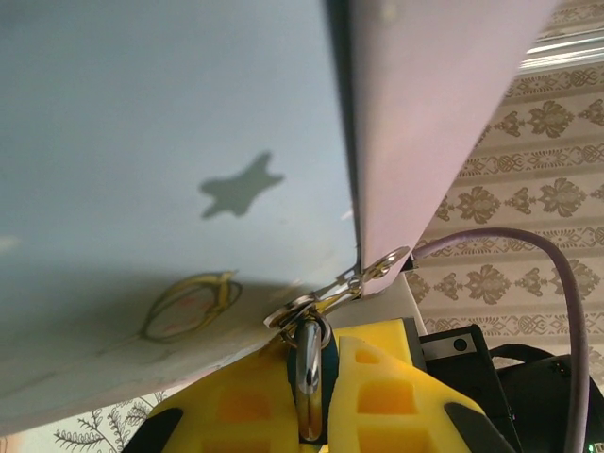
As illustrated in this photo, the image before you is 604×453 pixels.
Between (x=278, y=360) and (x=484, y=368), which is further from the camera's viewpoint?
(x=484, y=368)

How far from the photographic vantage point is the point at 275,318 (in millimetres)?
85

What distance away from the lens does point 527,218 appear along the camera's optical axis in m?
0.635

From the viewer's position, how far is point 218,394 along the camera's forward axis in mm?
68

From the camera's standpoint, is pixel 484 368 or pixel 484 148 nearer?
pixel 484 368

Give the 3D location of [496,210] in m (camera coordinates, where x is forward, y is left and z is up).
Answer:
(0.647, -0.339, 0.029)

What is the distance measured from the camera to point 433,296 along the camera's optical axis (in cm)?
65.4

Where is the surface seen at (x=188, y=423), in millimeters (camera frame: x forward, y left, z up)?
(59, 19, -32)

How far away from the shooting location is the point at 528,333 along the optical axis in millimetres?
614

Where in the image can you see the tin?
(170, 142)

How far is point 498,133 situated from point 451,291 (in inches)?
11.73

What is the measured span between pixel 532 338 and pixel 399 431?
0.681m

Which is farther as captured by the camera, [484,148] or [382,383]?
[484,148]

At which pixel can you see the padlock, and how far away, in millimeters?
(309, 383), 68 millimeters

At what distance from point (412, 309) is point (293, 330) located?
0.428 ft

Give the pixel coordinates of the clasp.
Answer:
(377, 269)

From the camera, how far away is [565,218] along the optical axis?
62.2 cm

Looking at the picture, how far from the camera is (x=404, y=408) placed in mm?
68

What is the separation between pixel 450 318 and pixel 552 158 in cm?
33.3

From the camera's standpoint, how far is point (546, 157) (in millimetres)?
640
